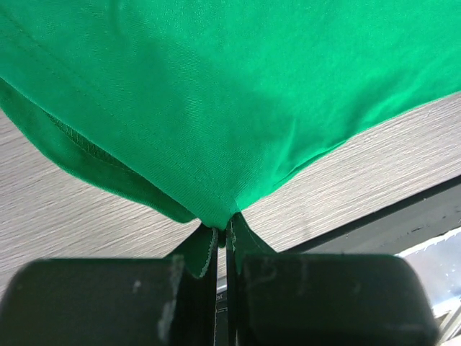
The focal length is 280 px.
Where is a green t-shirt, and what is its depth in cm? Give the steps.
Location: (186, 106)
Opposite edges: (6, 114), (398, 114)
Apparent size = 398 - 6 = 392 px
Real size ≈ 27.9 cm
Depth = focal length * real size / apparent size = 280 * 27.9 / 392 = 19.9 cm
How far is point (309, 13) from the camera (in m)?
0.170
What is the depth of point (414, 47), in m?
0.203
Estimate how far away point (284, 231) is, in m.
0.301
